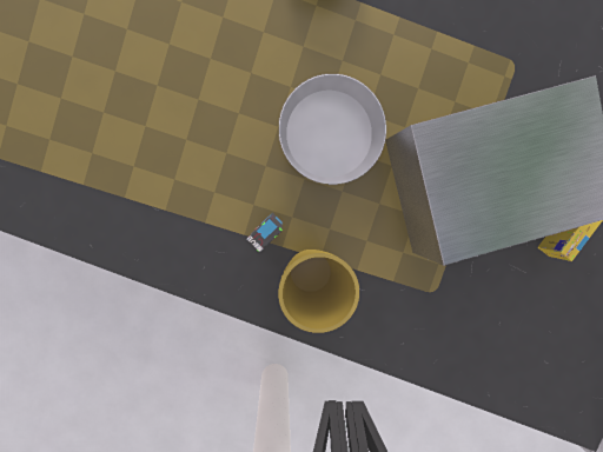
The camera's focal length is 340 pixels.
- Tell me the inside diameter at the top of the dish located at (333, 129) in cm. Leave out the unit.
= 11.8
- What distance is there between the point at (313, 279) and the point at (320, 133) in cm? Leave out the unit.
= 17.6
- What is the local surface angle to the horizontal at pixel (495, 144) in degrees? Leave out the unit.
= 0
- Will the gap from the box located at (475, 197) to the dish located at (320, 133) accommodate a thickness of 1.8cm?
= Nope
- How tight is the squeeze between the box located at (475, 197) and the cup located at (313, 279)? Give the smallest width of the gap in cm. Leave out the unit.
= 9.2
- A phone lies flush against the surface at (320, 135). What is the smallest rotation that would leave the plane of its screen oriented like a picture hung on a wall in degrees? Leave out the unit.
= 90
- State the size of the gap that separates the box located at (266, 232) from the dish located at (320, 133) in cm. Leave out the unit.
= 5.5
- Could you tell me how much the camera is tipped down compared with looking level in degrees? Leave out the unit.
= 84
